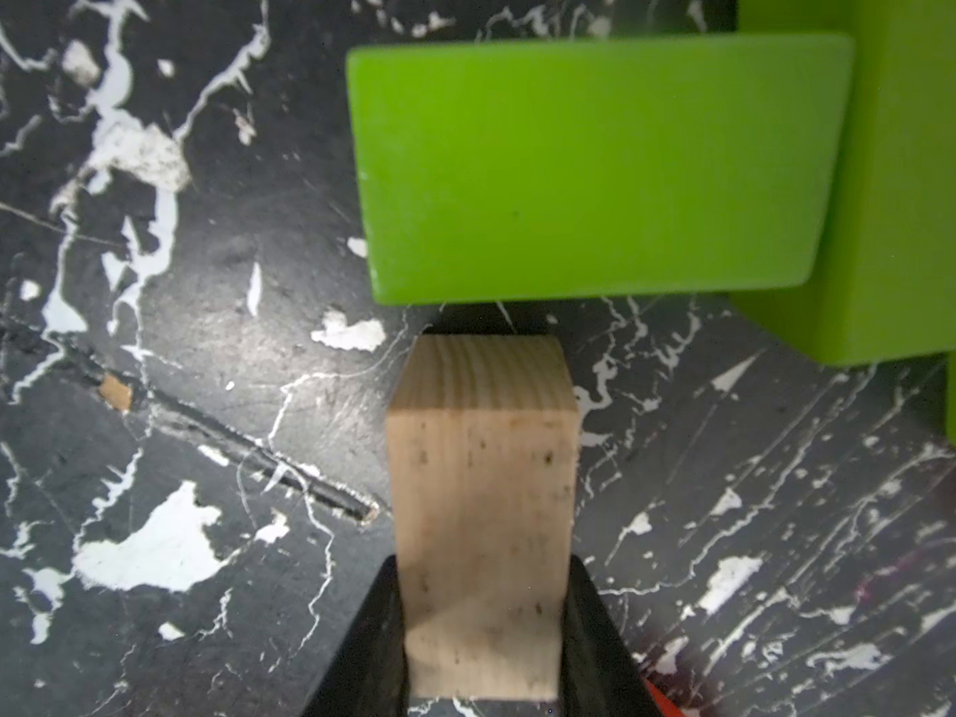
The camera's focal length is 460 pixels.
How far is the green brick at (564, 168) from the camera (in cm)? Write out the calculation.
Real size ≈ 6.2 cm
Edge pixels: (356, 177), (835, 158)
Size in the image = √((835 − 356)² + (177 − 158)²) = 479 px
Depth = focal length × real size ÷ size in the image = 460 × 6.2 ÷ 479 = 6.0 cm
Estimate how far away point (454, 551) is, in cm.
7.4
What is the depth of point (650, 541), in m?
0.116
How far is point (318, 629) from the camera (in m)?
0.121
